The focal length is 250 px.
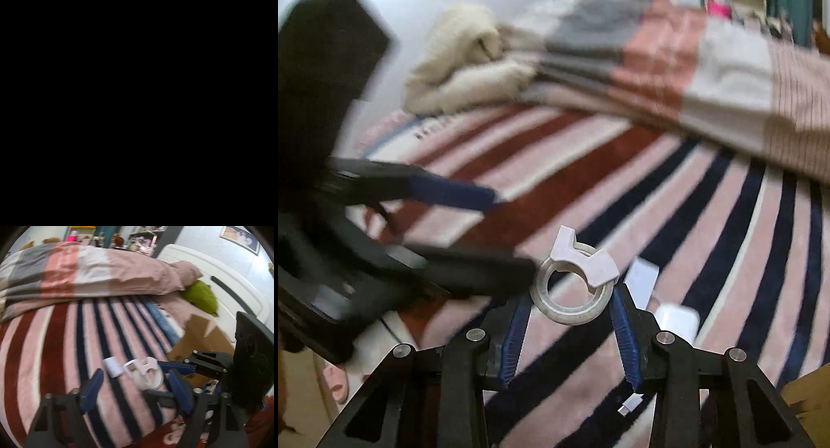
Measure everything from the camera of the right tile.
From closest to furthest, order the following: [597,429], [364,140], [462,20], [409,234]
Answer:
[597,429]
[409,234]
[462,20]
[364,140]

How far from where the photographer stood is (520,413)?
0.163 meters

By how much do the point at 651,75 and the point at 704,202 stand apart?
282mm

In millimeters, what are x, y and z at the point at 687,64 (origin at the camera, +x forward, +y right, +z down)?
(363, 253, -310)

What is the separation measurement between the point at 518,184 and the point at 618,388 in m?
0.288

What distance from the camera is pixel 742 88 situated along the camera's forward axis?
0.296 metres

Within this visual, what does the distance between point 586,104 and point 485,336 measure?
0.518 metres

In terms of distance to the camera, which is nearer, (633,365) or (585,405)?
(633,365)

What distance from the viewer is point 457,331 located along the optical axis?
21.7 cm

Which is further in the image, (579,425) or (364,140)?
(364,140)

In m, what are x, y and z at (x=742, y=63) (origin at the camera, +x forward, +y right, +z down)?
(0.291, 0.338, -0.295)

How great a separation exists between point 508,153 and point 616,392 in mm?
384

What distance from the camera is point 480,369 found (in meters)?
0.066

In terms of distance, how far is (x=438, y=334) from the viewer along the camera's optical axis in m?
0.220

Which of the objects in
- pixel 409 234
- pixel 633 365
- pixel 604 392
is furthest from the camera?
pixel 409 234

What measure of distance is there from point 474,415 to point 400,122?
87.2 centimetres

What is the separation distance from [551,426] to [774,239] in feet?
1.098

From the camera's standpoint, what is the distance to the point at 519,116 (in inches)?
20.72

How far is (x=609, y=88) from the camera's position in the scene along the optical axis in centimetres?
45.4

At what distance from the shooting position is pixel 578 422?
0.500ft

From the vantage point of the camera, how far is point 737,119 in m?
0.319

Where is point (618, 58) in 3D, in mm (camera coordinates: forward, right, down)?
(426, 130, -341)
